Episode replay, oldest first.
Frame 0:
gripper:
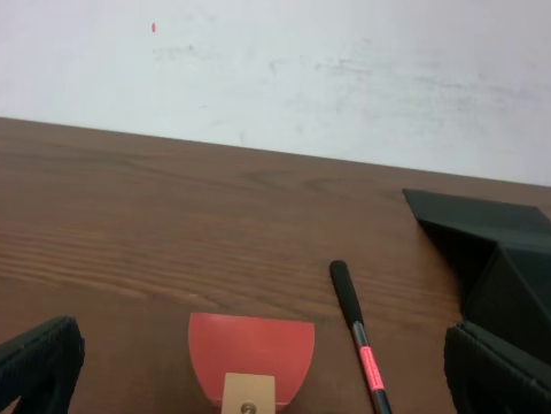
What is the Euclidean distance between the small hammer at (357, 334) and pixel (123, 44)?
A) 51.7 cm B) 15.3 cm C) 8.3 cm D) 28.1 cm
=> A
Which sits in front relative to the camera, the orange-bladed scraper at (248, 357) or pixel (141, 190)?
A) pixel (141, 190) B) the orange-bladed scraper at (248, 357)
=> B
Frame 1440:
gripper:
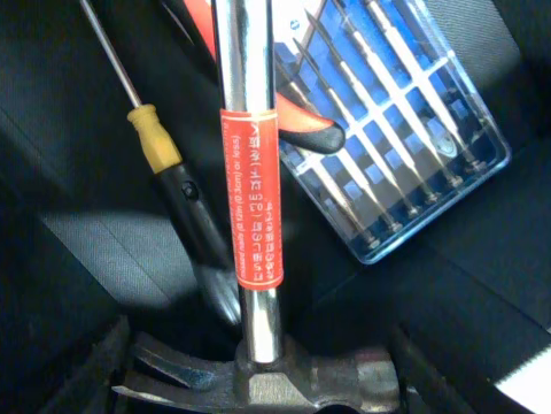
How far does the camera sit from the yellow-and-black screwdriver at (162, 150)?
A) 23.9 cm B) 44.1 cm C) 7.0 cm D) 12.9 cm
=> D
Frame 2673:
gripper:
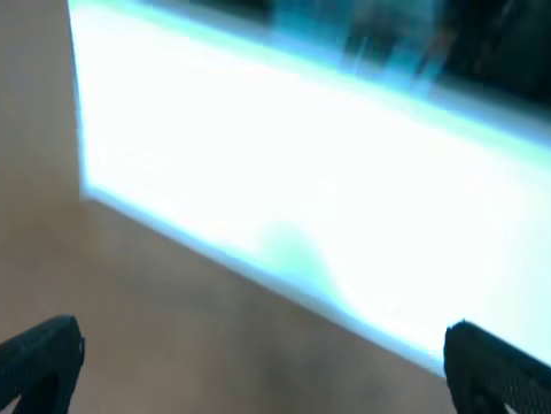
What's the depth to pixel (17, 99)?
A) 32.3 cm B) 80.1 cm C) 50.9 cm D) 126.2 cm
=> C
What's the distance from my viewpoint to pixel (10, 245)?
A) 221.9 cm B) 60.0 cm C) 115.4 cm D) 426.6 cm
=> B
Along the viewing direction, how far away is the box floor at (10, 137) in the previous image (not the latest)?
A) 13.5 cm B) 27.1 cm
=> A
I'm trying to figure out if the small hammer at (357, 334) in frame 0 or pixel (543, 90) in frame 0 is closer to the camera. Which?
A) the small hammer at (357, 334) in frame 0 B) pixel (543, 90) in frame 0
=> A
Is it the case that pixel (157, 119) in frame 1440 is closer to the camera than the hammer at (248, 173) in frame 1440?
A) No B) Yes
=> A
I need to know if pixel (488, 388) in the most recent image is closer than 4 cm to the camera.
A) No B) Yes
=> A
